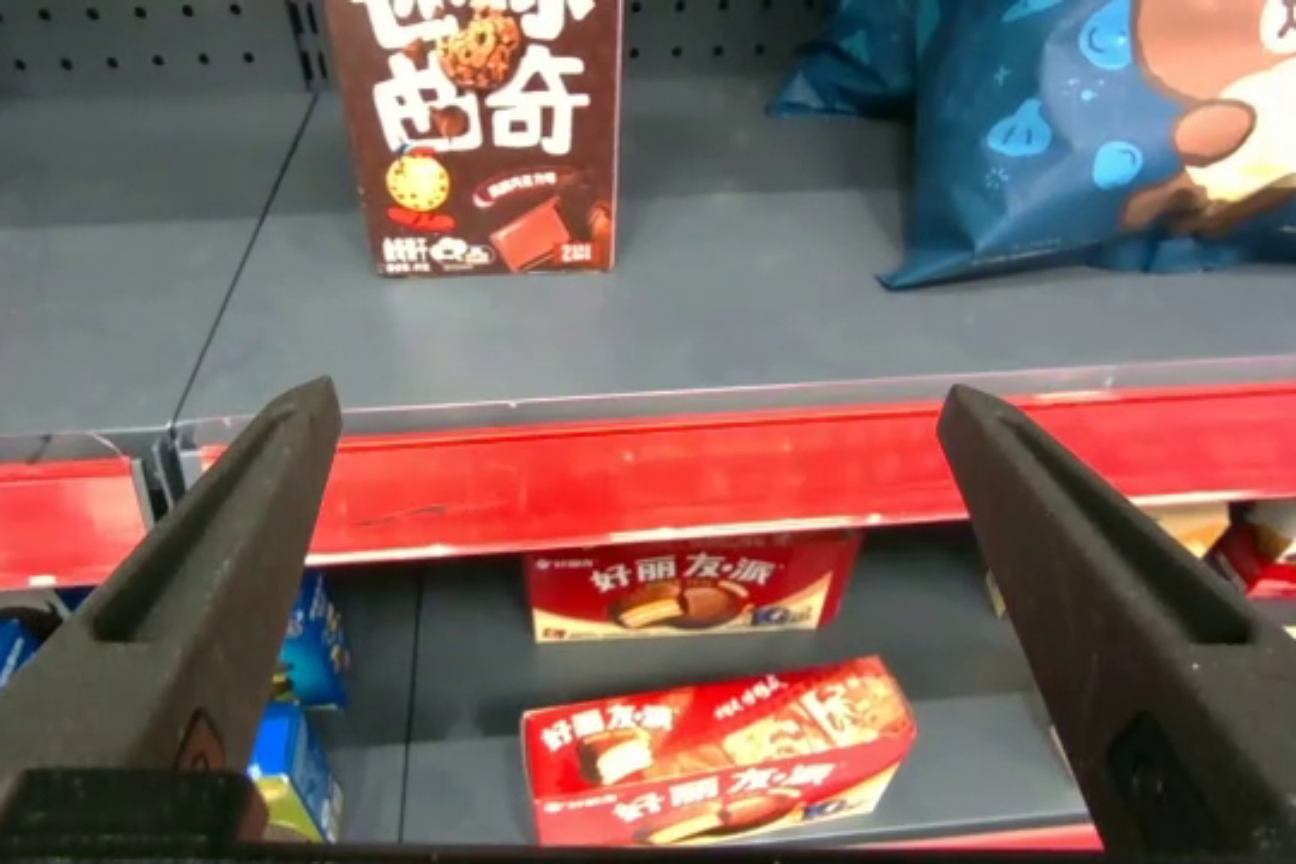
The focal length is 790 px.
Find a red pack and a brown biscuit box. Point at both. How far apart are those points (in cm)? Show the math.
Red pack: pixel (706, 764), depth ≈ 47.5 cm
Brown biscuit box: pixel (478, 80), depth ≈ 24.8 cm
Offset across the image ≈ 33.2 cm
Depth offset = 47.5 − 24.8 = 22.7 cm
Total distance = √(offset across the image² + depth offset²) = √(33.2² + 22.7²) = 40.2 cm
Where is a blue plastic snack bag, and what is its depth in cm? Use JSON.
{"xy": [1138, 123], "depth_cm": 25.0}
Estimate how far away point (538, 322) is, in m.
0.275
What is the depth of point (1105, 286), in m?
0.288
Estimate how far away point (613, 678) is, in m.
0.651
